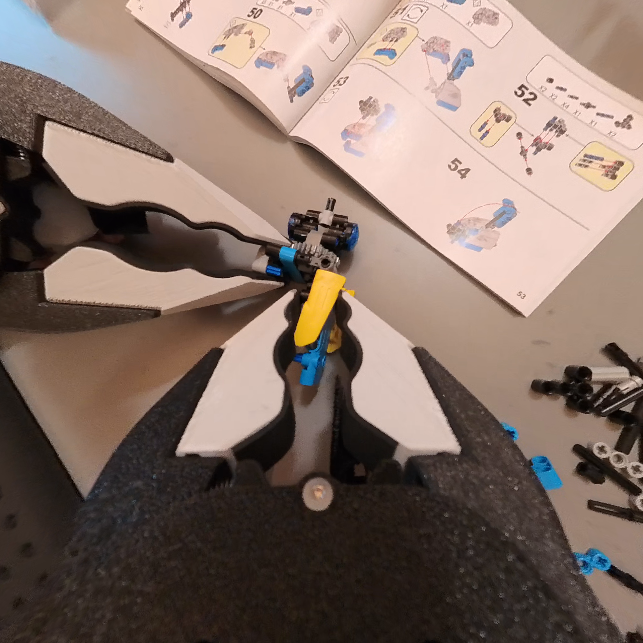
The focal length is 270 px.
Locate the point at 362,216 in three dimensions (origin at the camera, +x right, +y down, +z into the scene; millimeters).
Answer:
(26, -66, 170)

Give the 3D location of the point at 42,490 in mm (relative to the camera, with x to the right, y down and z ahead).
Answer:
(-185, 112, 179)

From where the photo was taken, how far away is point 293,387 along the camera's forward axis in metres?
0.169

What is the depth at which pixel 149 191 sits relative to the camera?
0.112m

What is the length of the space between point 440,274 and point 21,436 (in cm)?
30.2

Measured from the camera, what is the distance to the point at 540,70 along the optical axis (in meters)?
0.152

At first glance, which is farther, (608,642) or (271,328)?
(271,328)

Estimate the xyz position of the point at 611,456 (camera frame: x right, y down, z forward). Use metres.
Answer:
(0.143, 0.067, 0.133)

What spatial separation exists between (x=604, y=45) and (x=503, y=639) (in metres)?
0.267

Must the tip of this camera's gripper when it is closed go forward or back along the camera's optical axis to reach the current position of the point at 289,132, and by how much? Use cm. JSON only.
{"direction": "forward", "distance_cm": 2.7}

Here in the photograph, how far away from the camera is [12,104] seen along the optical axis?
0.092 metres

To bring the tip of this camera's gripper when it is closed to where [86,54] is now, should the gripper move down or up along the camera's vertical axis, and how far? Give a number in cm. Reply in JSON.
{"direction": "up", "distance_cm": 20.2}

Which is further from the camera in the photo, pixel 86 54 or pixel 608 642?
pixel 86 54

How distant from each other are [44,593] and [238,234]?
24.6cm

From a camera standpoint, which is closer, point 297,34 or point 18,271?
point 18,271

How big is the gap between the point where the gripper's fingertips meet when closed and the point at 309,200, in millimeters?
69

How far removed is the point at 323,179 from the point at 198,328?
0.426 feet

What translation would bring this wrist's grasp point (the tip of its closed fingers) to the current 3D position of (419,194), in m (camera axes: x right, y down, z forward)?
(0.059, -0.060, 0.007)

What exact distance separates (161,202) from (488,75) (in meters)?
0.191

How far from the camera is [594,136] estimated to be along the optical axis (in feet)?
0.486

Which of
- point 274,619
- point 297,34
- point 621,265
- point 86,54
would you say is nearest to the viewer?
point 274,619

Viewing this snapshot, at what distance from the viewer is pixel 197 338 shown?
0.184 meters

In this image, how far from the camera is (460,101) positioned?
0.511ft

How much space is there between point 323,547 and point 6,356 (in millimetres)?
297

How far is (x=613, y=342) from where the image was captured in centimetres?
14.1

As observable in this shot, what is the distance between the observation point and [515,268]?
149 millimetres

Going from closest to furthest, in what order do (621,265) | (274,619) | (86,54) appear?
(274,619)
(621,265)
(86,54)
